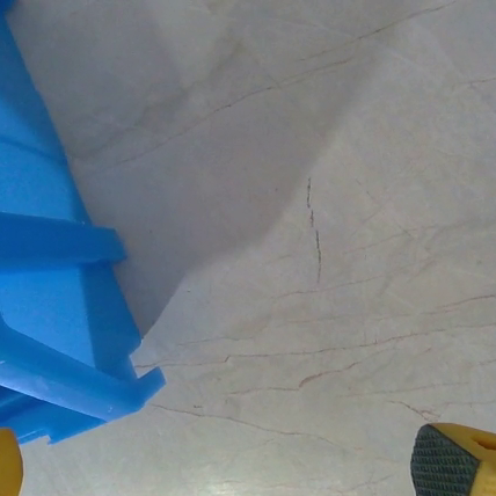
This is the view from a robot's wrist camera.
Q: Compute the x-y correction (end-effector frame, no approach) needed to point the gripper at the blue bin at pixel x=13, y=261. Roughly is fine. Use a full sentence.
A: To line the gripper up with the blue bin at pixel x=13, y=261, it should move 6 cm to the left and 2 cm up.
